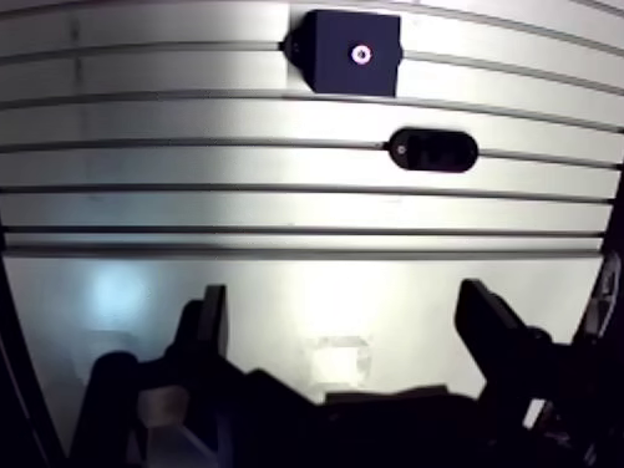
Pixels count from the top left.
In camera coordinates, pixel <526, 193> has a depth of 0.55 m.
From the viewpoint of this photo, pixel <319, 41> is 0.38 m away.
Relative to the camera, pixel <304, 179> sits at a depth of 0.51 m.
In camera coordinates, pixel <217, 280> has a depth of 0.53 m.
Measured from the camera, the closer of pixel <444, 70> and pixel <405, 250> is pixel <444, 70>.
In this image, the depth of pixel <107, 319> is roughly 0.54 m.
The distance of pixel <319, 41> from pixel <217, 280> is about 0.29 m.
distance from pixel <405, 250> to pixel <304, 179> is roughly 0.15 m
